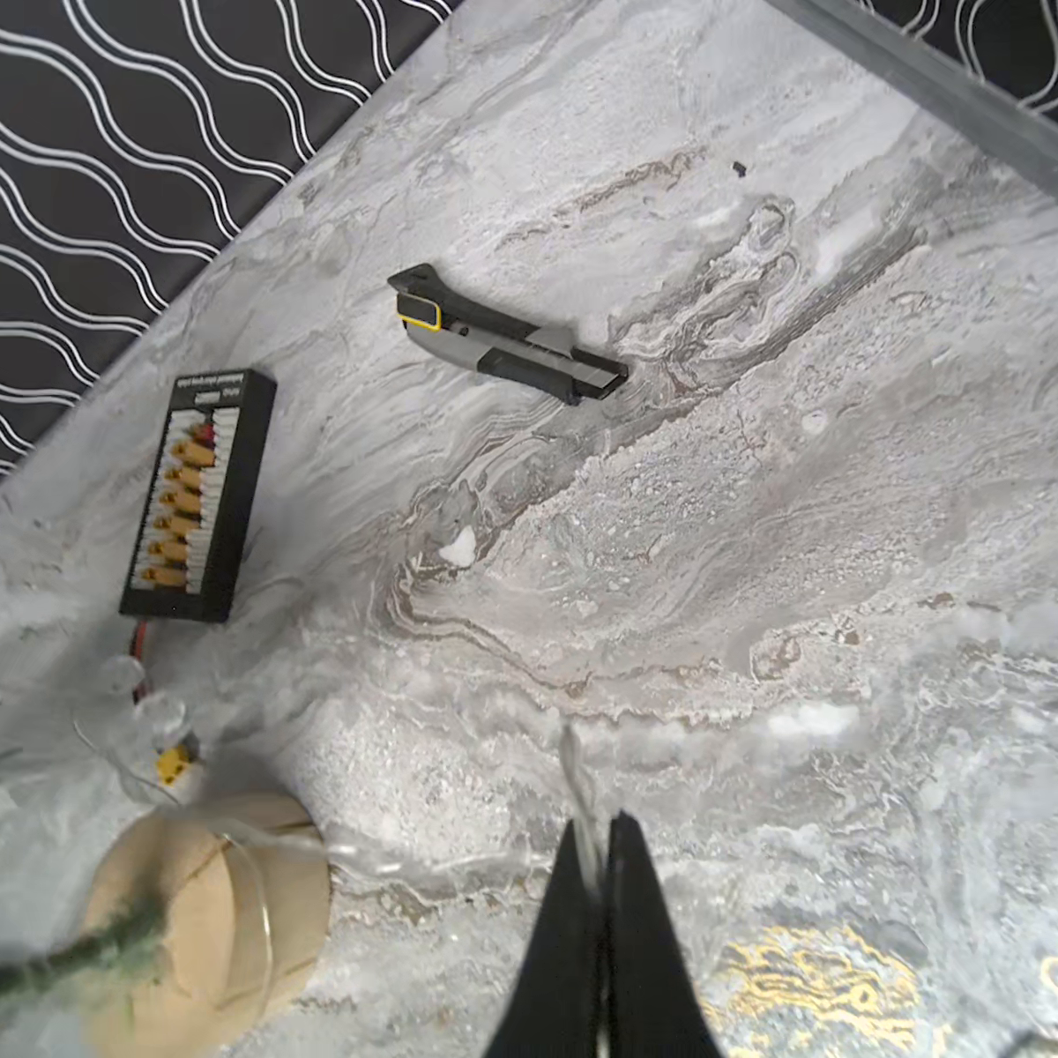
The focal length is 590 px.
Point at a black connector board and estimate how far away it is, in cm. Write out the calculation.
Pixel: (188, 548)
Edges: (173, 617), (226, 371)
Apparent span = √((226 − 173)² + (617 − 371)²) = 252 px
Real span ≈ 14.2 cm
Distance from the camera = focal length × real span / apparent span = 590 × 14.2 / 252 = 33.2 cm
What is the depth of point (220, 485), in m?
0.35
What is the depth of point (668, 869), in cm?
23.3
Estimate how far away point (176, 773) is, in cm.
32.1
